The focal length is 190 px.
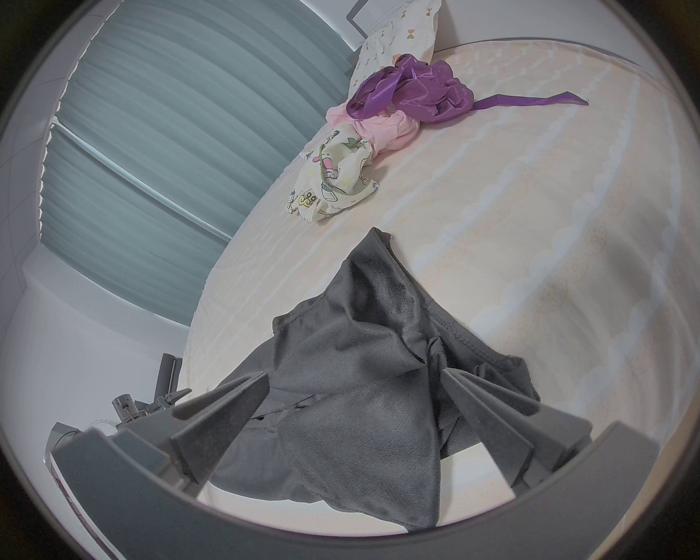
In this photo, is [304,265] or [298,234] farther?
[298,234]

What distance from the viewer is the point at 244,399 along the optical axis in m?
0.07

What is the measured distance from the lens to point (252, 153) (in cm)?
114.6

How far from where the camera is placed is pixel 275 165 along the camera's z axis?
1.26 meters

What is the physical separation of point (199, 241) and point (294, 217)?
160.4 centimetres

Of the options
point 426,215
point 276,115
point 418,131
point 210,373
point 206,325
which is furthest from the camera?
point 276,115

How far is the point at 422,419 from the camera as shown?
0.315 ft

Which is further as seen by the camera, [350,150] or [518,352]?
[350,150]

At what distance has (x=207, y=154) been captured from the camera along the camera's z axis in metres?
1.02

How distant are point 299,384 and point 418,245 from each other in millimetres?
177

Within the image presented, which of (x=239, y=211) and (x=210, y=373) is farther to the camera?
(x=239, y=211)

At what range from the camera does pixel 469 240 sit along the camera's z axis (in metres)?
0.14

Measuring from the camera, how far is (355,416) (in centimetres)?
12.5

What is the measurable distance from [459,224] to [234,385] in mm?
198

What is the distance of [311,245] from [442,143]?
0.25 m

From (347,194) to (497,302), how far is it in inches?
8.48

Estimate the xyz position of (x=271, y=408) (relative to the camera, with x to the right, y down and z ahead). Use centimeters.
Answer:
(-9.6, 15.8, 19.7)

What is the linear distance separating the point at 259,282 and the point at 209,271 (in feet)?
5.75

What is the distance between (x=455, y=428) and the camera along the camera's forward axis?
85 millimetres

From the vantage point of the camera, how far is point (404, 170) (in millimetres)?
241

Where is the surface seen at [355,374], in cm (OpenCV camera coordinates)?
(0.5, 7.2, 13.5)

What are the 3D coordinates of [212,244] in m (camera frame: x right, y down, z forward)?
(-1.265, -0.329, 1.496)

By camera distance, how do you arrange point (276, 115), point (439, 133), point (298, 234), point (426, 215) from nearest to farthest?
point (426, 215) → point (439, 133) → point (298, 234) → point (276, 115)
